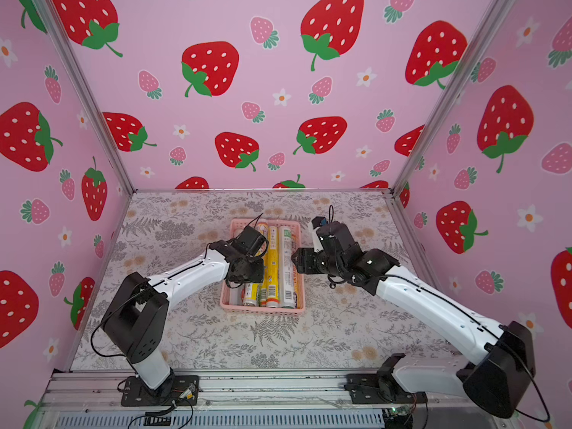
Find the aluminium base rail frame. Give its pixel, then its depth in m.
(318, 399), 0.742 m
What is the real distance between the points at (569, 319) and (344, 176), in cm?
80.0
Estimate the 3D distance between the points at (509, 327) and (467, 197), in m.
0.573
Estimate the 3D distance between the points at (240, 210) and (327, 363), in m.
0.639
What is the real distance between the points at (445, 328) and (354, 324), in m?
0.440
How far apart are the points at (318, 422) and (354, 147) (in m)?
0.933
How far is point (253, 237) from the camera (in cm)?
69.8
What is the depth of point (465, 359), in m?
0.446
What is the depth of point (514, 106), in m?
0.711
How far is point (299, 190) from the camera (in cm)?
124.8
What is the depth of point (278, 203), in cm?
119.7
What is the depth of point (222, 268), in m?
0.596
